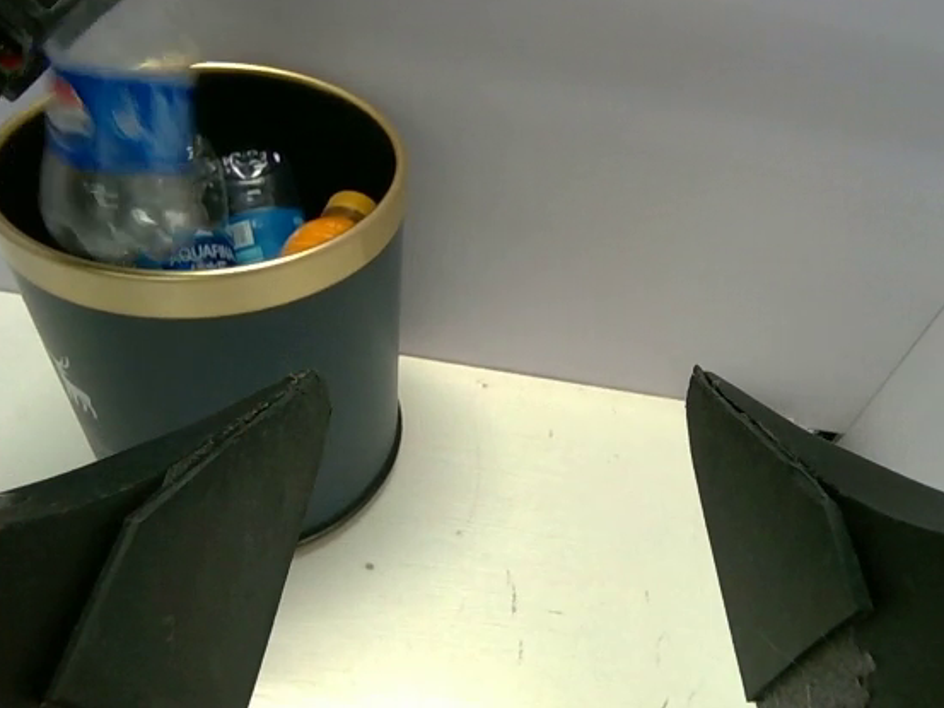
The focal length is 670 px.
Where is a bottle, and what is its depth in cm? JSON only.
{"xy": [130, 174], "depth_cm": 30.4}
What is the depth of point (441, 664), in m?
0.460
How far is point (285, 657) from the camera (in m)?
0.446
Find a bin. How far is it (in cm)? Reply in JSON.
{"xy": [152, 352], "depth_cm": 33.6}
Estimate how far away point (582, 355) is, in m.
0.647
